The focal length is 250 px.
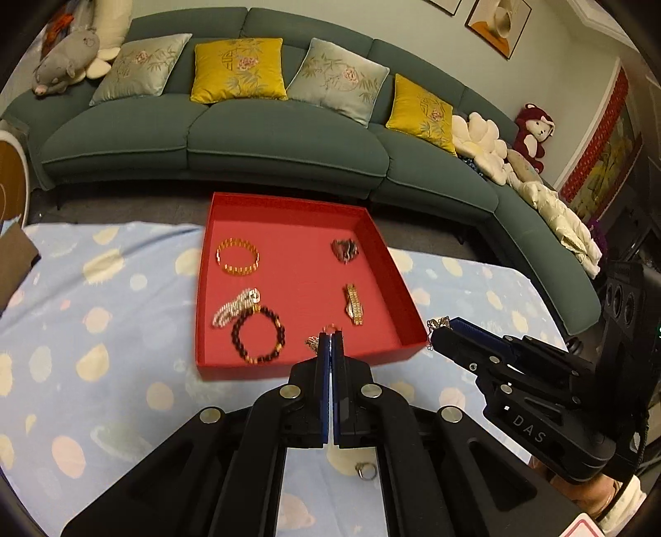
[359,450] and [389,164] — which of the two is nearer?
[359,450]

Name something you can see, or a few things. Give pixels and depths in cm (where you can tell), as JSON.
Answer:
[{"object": "silver earring", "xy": [312, 342]}, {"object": "green sofa", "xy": [269, 140], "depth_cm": 70.0}, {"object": "pearl bracelet", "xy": [236, 305]}, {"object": "gold bangle", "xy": [238, 256]}, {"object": "silver ring", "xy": [366, 470]}, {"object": "watch", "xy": [354, 305], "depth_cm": 32.0}]

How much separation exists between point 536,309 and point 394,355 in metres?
0.52

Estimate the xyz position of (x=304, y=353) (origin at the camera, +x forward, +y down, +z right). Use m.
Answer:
(0.265, 0.081, -0.029)

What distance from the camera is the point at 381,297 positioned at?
0.35 metres

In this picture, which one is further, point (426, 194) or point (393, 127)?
point (393, 127)

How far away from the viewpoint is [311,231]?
0.40 metres

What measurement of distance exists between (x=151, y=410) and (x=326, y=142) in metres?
0.84

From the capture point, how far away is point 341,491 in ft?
0.58

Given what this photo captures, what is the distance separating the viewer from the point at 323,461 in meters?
0.20

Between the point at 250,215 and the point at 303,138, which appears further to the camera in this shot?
the point at 303,138

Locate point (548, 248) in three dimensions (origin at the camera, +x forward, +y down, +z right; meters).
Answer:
(0.858, -0.136, 0.995)

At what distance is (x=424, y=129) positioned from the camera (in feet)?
3.50

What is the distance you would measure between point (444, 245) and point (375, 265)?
1.08 meters

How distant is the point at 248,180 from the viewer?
818 millimetres

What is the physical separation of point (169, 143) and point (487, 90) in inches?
80.14

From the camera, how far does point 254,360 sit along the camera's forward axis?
24.0 cm

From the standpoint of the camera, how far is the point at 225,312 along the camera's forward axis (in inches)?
9.79
